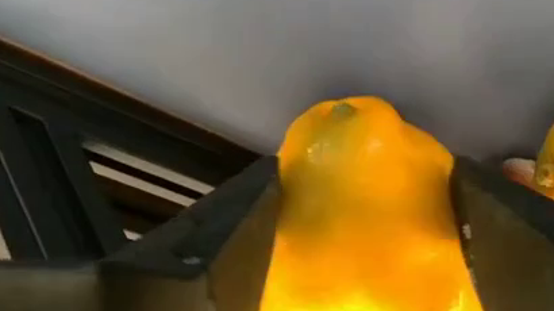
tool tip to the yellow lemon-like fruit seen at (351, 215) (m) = 0.018
